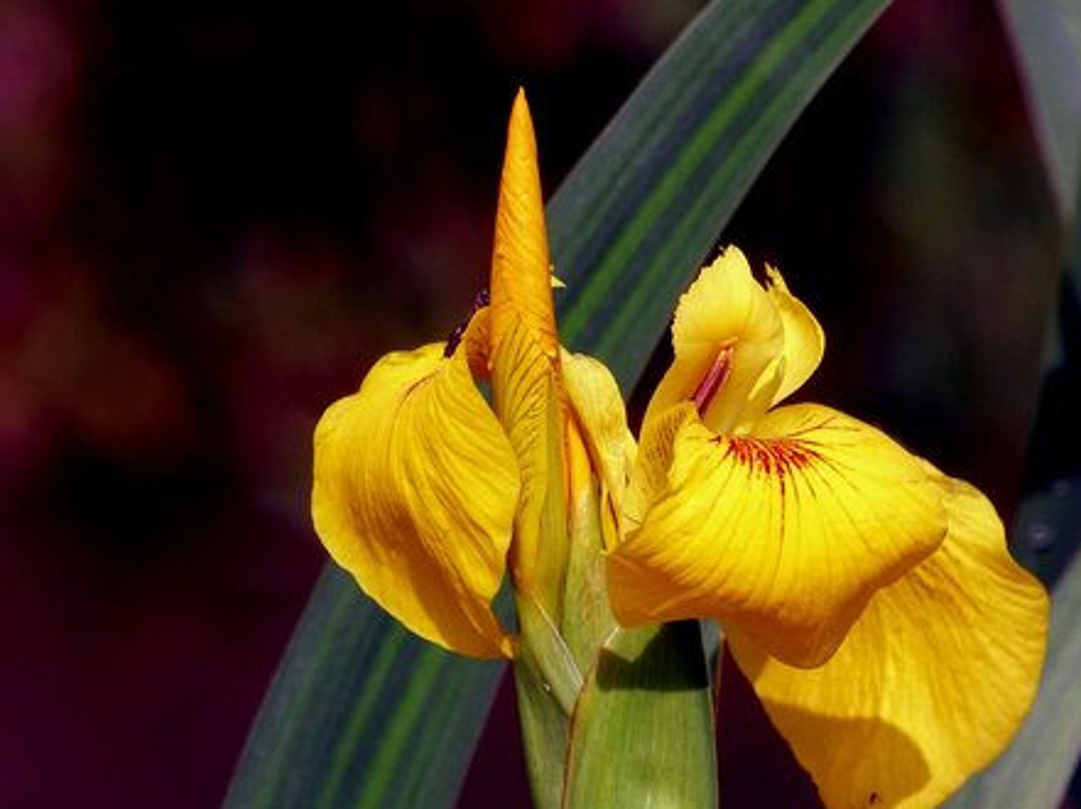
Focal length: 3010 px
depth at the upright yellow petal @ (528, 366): 13 in.
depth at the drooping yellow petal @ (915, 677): 14 in.
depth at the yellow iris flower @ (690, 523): 12 in.
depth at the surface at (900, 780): 14 in.
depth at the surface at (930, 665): 14 in.
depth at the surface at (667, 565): 12 in.
